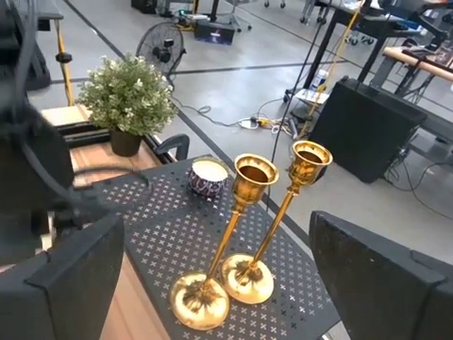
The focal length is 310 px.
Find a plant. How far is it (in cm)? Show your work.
Location: (125, 94)
Edges: (97, 69), (159, 131)
Size in the image = √((159 - 97)² + (131 - 69)²) = 88 px
Actual size ≈ 17.0 cm
Distance = focal length × actual size / size in the image = 310 × 17.0 / 88 = 59.9 cm
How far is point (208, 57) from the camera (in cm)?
379.1
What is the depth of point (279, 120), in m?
2.819
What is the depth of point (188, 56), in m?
3.688
